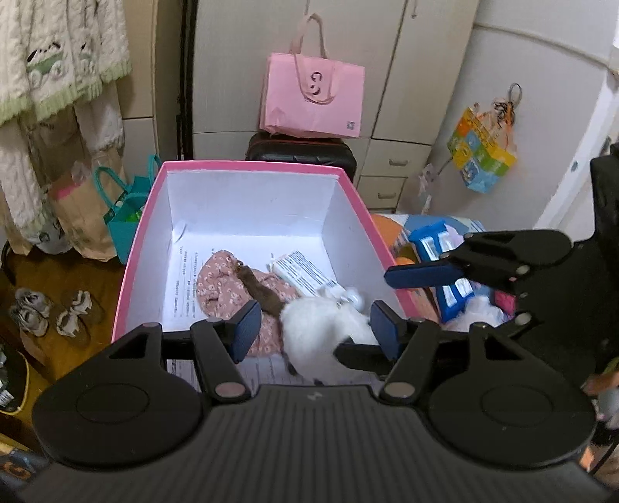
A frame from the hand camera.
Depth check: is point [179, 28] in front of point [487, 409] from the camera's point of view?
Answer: no
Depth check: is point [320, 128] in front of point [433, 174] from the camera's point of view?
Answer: yes
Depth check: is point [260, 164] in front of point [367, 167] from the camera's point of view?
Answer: yes
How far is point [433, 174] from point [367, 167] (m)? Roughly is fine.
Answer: 0.33 m
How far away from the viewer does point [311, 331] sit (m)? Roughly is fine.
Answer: 0.22 m
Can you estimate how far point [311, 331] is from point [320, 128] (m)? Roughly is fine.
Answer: 0.78 m
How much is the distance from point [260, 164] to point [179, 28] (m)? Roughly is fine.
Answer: 1.05 m
